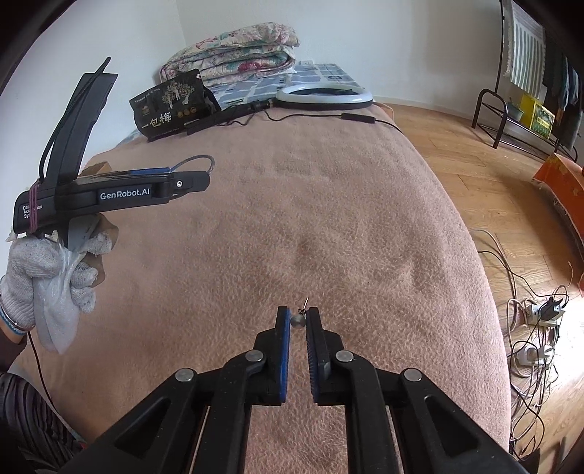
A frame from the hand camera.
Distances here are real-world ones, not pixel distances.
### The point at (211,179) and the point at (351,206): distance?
201 millimetres

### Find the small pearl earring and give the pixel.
(296,321)

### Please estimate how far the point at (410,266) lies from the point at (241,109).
498 millimetres

